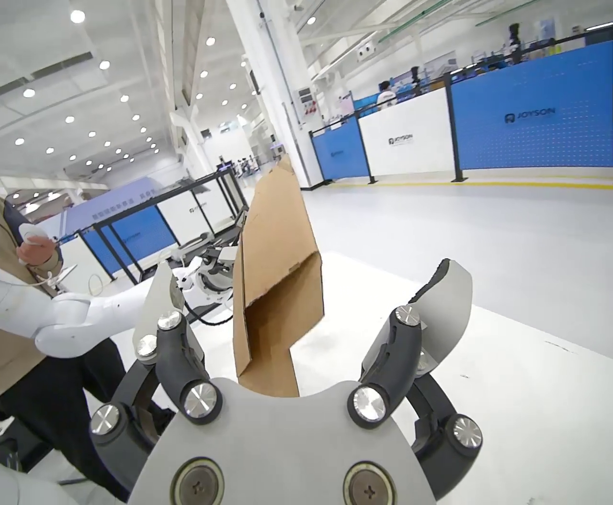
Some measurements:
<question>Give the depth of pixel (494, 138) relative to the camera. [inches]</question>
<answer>Around 86.1 inches.</answer>
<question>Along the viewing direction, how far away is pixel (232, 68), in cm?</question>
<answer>Looks like 468.0 centimetres.</answer>
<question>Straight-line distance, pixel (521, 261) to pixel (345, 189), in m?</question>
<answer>Estimated: 3.192 metres.</answer>
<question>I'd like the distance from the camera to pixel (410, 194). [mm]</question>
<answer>I'd estimate 2837 millimetres.</answer>
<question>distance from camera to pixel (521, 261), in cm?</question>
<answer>129.5 centimetres, roughly.</answer>
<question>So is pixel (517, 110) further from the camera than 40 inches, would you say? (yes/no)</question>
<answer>yes</answer>
